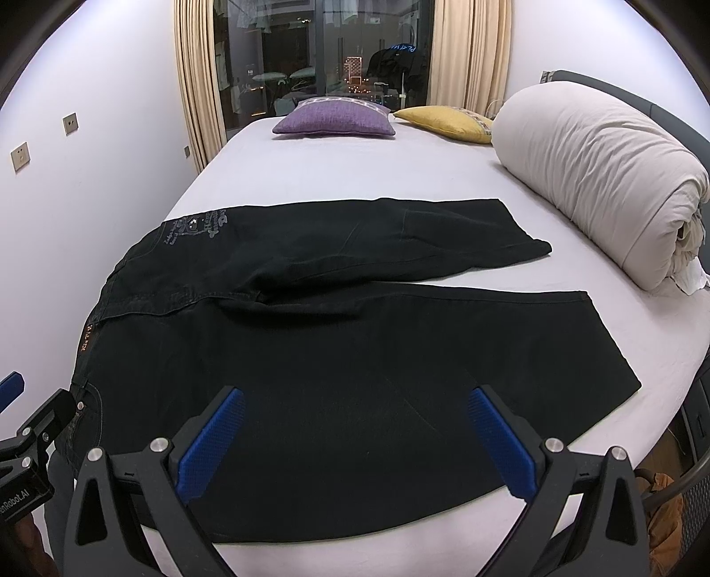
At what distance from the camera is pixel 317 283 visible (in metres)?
0.282

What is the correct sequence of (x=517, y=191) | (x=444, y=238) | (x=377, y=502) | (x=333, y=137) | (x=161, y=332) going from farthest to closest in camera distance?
(x=333, y=137), (x=517, y=191), (x=444, y=238), (x=161, y=332), (x=377, y=502)

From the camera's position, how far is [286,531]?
0.134 metres

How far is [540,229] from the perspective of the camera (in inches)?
17.15

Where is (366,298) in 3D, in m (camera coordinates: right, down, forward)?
(0.006, -0.009, 0.277)

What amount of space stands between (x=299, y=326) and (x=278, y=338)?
24 mm

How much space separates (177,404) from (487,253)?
405 millimetres

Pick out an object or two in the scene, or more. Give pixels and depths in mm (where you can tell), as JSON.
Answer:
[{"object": "rolled white duvet", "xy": [599, 178]}, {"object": "purple pillow", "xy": [335, 118], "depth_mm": 776}, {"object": "yellow pillow", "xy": [444, 122], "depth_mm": 883}]

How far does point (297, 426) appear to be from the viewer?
0.624ft

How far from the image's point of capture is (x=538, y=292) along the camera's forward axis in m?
0.309

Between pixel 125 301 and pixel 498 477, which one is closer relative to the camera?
pixel 498 477

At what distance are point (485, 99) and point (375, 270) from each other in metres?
3.569

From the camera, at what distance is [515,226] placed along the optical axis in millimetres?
410

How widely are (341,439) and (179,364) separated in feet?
0.541

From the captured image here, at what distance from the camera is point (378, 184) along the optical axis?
49.8cm

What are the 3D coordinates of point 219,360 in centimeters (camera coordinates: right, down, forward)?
(-12.7, 4.9, 22.3)

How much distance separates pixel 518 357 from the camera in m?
0.236

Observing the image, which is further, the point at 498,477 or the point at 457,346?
the point at 457,346
